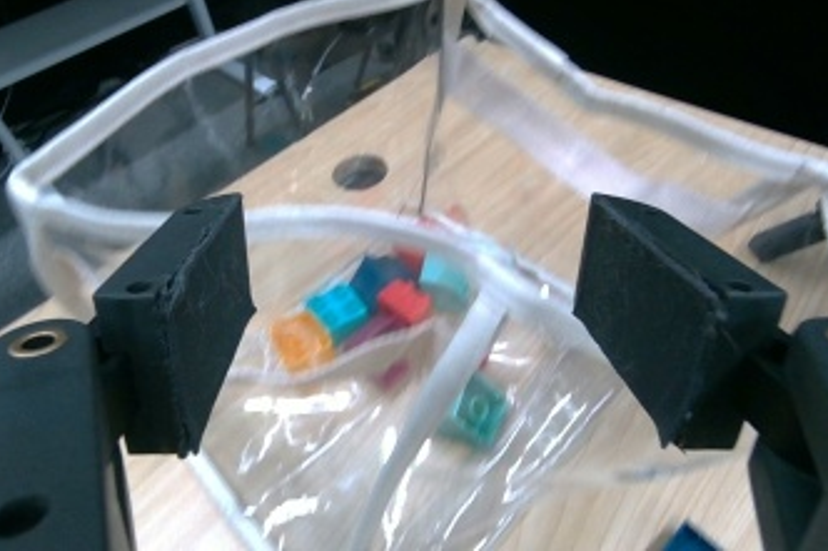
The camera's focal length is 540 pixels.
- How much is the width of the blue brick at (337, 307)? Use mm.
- 30 millimeters.
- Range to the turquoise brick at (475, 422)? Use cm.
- 31.1 centimeters.
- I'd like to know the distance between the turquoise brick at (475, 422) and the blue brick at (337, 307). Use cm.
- 11.4 centimeters.
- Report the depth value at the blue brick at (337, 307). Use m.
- 0.360 meters.
